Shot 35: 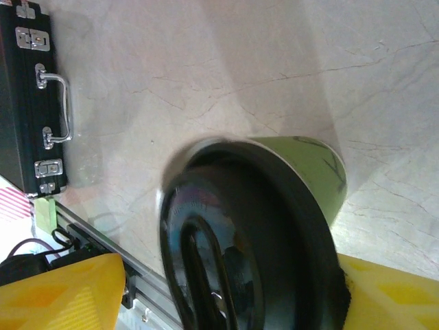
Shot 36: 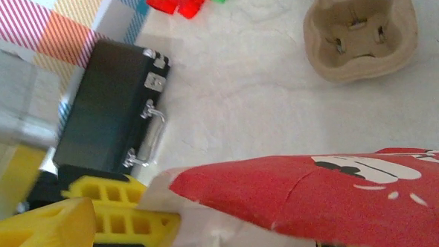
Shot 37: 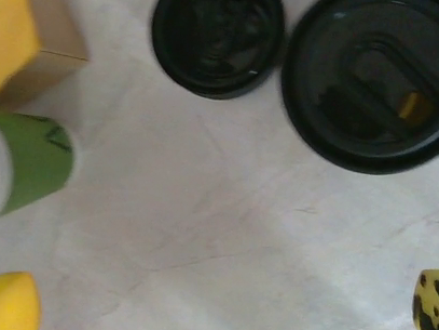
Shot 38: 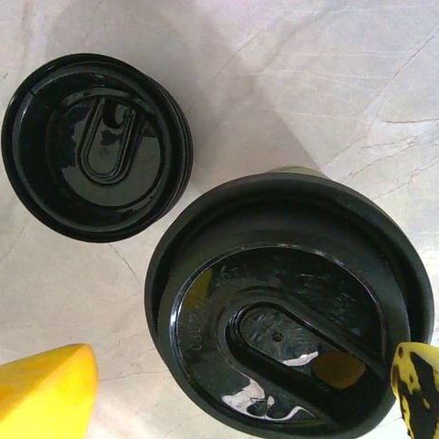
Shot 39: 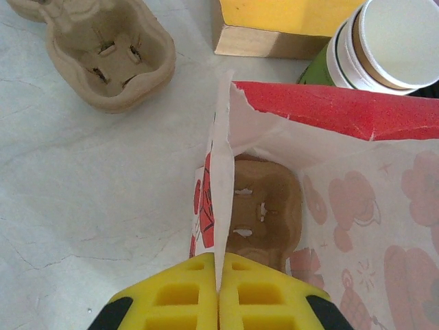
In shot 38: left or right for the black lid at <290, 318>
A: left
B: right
B

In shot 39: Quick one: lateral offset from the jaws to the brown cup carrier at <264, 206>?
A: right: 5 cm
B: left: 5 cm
A

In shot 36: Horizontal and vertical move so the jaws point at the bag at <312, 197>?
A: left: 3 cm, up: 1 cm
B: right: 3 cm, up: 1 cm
B

